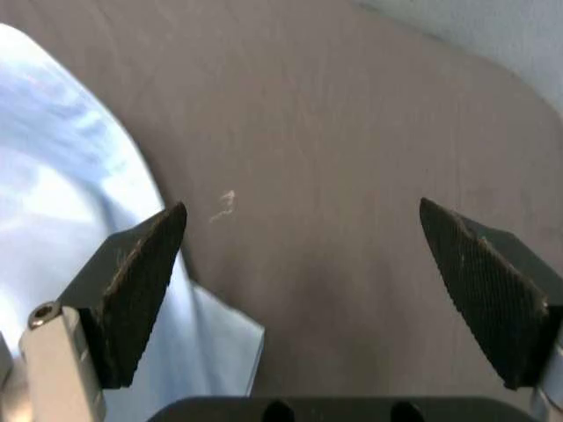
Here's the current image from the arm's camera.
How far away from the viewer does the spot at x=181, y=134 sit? I'd say 9.6 inches.
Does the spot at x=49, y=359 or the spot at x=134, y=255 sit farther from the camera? The spot at x=134, y=255, it's more distant.
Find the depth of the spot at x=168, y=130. Estimated at 9.6 inches.
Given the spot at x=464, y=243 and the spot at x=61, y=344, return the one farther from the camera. The spot at x=464, y=243 lies farther out.
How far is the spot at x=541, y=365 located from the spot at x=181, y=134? They're about 9.5 inches apart.
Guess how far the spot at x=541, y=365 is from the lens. Looks like 2.8 inches.
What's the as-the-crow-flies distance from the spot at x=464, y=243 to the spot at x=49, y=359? Around 4.5 inches, point to point.
